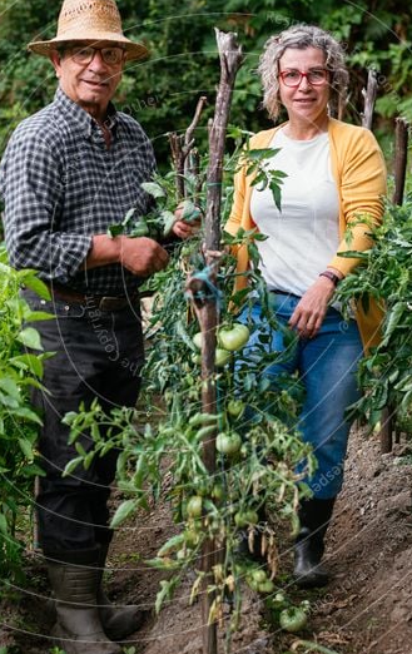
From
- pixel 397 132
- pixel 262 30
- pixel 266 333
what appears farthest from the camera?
pixel 262 30

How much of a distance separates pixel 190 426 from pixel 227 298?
342mm

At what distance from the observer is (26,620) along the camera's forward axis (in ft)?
9.61

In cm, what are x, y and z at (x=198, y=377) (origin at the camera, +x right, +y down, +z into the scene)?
(-2, 12, 243)

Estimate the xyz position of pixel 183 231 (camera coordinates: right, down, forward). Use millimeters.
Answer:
(-59, -249, 2544)

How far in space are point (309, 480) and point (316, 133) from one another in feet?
3.42

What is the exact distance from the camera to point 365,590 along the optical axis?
3010mm

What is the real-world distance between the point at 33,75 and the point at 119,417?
480 centimetres

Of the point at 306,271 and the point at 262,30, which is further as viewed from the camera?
the point at 262,30

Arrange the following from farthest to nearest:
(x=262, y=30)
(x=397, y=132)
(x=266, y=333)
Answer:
(x=262, y=30) > (x=397, y=132) > (x=266, y=333)

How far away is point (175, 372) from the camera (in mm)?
2549

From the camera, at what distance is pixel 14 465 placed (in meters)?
2.73

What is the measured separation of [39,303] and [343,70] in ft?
3.76

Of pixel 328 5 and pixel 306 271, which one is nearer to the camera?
pixel 306 271

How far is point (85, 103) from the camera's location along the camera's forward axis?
2786 mm

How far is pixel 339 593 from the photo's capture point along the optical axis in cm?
305

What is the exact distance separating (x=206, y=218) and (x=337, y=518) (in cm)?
166

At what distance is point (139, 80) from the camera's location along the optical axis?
20.9 feet

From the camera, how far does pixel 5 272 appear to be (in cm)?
265

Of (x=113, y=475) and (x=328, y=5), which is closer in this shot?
(x=113, y=475)

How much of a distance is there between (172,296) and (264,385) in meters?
0.34

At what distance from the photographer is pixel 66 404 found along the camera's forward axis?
276cm

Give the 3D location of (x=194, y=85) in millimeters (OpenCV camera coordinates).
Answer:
(-72, -1541, 6212)
